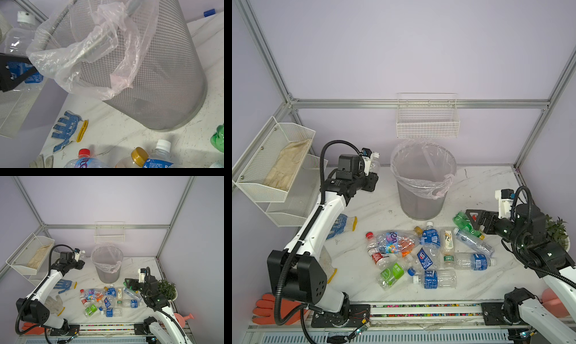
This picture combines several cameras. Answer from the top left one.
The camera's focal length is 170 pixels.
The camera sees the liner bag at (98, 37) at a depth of 0.186 m.
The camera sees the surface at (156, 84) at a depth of 0.265 m.
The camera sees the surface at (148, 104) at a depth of 0.296 m.
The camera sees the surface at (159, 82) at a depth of 0.266 m.
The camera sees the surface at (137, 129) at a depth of 0.456 m.
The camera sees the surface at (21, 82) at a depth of 0.404 m.
